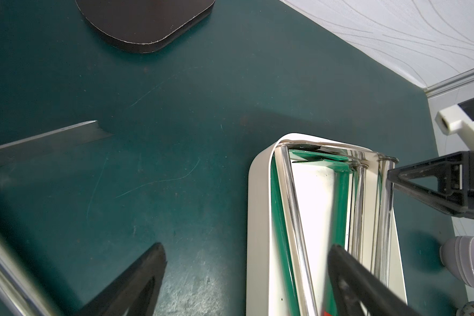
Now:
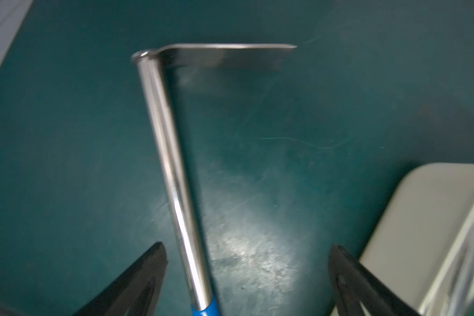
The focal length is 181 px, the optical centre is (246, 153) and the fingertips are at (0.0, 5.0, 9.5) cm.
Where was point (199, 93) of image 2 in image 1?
[27, 185]
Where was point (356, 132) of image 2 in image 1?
[202, 154]
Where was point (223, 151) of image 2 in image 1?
[79, 226]
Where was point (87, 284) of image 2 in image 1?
out of view
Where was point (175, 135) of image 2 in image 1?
out of view
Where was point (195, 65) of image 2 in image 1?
[12, 162]
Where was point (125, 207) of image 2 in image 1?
out of view
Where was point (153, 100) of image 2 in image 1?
out of view
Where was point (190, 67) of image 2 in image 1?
[6, 165]
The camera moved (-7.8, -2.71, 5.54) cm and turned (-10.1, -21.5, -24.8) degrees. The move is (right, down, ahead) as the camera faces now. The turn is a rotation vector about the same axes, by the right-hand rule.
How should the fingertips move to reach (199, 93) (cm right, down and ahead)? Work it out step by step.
Same point in image 1: (27, 185)
Lens distortion: small
Corrected for the turn = (27, 185) rotated by (10.1, 21.5, 24.8) degrees = (153, 91)
Shift in x = 153 − 199 = -46 px
Pixels from centre = 153 − 246 = -93 px
Depth = (focal length × move right − pixels from centre × move ahead) / shift = (181 × (-7.8) − (-93) × 5.54) / (-46) = (-1411.8 − (-515.22)) / (-46) = -896.58 / (-46) = 19.5 cm
Right of the camera ≈ -5.0 cm
Down from the camera ≈ -6.1 cm
Offset = (right, down, depth) − fingertips = (-5.0, -6.1, 19.5) − (0.0, 5.0, 9.5) = (-5.0, -11.1, 10.0) cm
Between the fingers? no
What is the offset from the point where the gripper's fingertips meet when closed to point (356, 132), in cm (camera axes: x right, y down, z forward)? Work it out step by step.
Same point in image 1: (202, 154)
Lens distortion: small
Corrected for the turn = (202, 154) rotated by (10.1, 21.5, 24.8) degrees = (279, 119)
Shift in x = 279 − 356 = -77 px
Pixels from centre = 279 − 246 = 33 px
Depth = (focal length × move right − pixels from centre × move ahead) / shift = (181 × (-7.8) − 33 × 5.54) / (-77) = (-1411.8 − 182.82) / (-77) = -1594.62 / (-77) = 20.7 cm
Right of the camera = (x − centre x) × depth / focal length = (356 − 246) × 20.7 / 181 = 12.6 cm
Down from the camera = (y − centre y) × depth / focal length = (132 − 153) × 20.7 / 181 = -2.4 cm
Offset = (right, down, depth) − fingertips = (12.6, -2.4, 20.7) − (0.0, 5.0, 9.5) = (12.6, -7.4, 11.2) cm
Between the fingers? no
